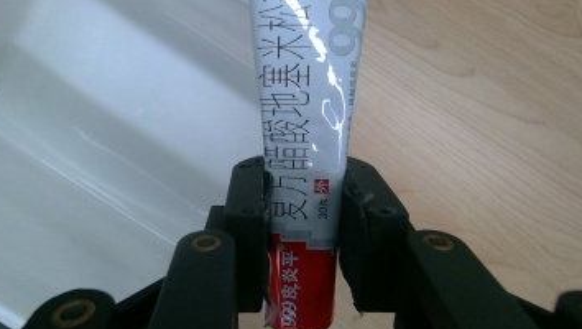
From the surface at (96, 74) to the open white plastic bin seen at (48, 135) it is 6.1 cm.
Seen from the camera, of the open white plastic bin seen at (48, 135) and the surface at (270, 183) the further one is the open white plastic bin seen at (48, 135).
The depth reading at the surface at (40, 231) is 24.3 cm.
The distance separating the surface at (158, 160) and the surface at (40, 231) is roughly 9.5 cm.
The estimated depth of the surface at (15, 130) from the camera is 26.5 cm.
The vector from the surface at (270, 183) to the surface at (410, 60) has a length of 20.9 cm.
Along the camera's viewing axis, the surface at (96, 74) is 26.1 cm out.
